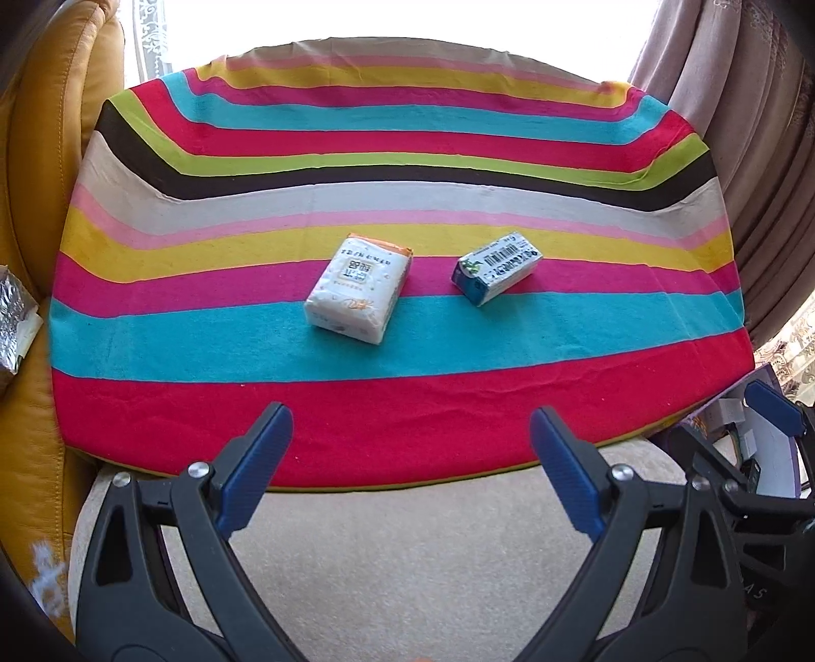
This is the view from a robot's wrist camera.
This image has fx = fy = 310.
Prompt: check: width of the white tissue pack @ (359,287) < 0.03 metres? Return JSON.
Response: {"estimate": false}

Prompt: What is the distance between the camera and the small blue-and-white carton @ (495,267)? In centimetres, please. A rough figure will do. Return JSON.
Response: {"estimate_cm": 22}

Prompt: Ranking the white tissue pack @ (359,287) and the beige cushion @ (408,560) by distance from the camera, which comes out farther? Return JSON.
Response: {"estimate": "white tissue pack"}

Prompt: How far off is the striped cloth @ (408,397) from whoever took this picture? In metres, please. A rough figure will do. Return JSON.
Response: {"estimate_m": 0.18}

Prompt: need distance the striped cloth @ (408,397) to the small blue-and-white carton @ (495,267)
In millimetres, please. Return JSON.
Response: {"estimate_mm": 111}

